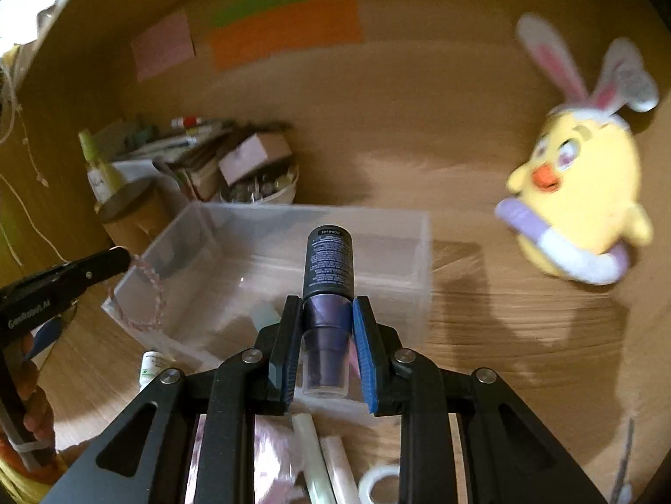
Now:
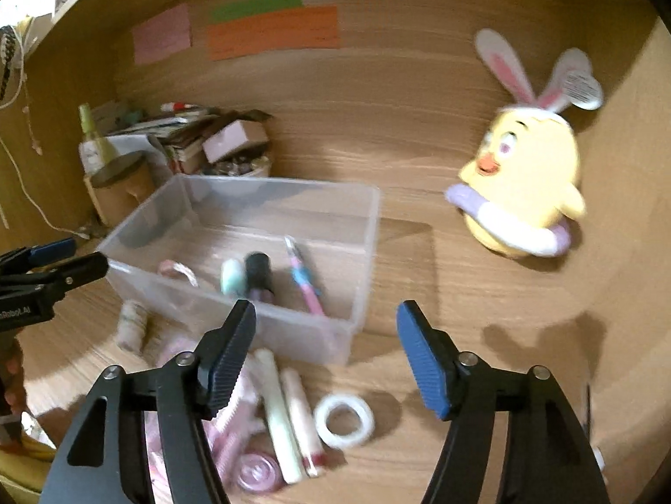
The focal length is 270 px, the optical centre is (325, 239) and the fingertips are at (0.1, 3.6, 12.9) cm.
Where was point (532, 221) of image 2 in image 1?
[594, 244]
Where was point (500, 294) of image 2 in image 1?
[555, 325]
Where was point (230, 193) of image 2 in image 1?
[253, 218]
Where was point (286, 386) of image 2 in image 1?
[327, 453]
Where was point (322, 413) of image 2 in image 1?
[366, 481]
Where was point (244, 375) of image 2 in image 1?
[281, 452]
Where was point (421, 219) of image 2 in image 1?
[468, 238]
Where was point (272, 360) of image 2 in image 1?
[311, 425]
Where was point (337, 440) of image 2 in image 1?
out of view
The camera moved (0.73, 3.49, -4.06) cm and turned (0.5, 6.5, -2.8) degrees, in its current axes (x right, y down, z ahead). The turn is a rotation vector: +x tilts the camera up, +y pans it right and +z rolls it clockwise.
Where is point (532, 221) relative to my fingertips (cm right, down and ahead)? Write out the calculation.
Same point in image 1: (594, 244)
Lens distortion: too large to triangulate
Estimated depth ≈ 20.8 cm
Right of the camera ≈ 20.6 cm
Down from the camera ≈ -1.8 cm
Offset = (right, down, depth) − fingertips = (20.6, -1.8, 20.8) − (0.1, 3.6, 12.9) = (20.5, -5.4, 7.9) cm
Between the fingers? no
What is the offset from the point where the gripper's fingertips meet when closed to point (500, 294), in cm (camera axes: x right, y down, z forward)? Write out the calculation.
Same point in image 1: (555, 325)
Lens distortion: too large to triangulate
Estimated depth ≈ 24.2 cm
Right of the camera ≈ 18.9 cm
Down from the camera ≈ 5.9 cm
Offset = (right, down, depth) − fingertips = (18.9, 5.9, 24.2) − (0.1, 3.6, 12.9) = (18.8, 2.3, 11.3) cm
Between the fingers? no
